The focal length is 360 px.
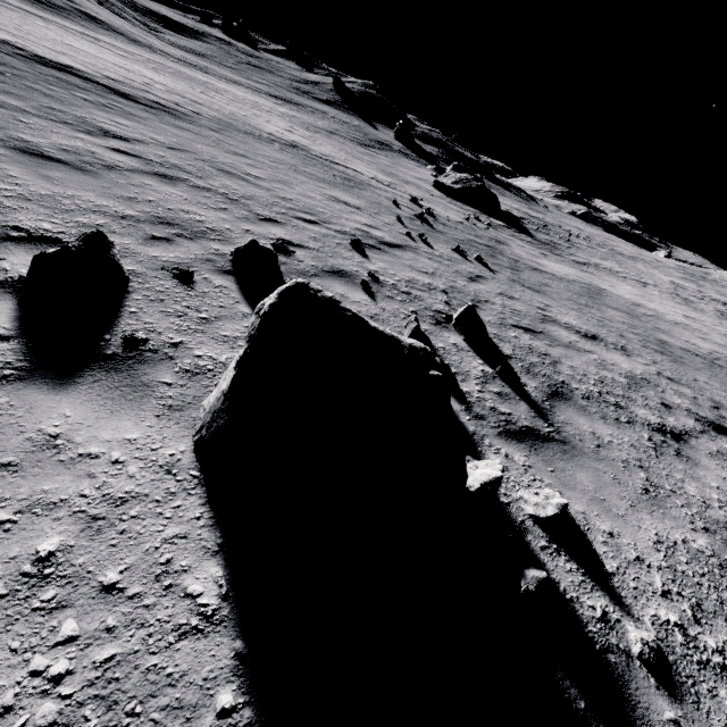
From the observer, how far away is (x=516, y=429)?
438cm

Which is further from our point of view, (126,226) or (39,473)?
(126,226)

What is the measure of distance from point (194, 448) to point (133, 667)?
123cm

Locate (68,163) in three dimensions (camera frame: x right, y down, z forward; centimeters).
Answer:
(-478, -325, 589)

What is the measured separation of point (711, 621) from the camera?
304 cm

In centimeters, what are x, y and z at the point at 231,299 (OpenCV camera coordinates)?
(-159, -77, 438)

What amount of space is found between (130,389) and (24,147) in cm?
592

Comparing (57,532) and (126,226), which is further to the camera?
(126,226)

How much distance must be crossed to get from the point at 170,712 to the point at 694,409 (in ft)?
31.9

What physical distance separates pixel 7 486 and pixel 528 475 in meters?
4.06

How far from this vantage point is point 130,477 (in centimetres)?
221

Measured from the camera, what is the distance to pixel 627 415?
5988mm

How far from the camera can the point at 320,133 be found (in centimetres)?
3120

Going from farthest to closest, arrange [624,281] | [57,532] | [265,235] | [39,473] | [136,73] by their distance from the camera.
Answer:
1. [624,281]
2. [136,73]
3. [265,235]
4. [39,473]
5. [57,532]

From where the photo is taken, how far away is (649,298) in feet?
67.9

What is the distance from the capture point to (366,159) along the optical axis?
2825cm

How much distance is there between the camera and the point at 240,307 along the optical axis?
14.1 feet

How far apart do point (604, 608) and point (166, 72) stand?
105 ft

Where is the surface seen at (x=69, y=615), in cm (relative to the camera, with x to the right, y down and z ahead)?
(-131, 112, 162)

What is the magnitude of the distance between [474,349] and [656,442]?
120 inches

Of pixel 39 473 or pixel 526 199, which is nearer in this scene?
pixel 39 473

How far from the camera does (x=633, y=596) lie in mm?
2943

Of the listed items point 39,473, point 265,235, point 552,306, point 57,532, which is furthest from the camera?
point 552,306
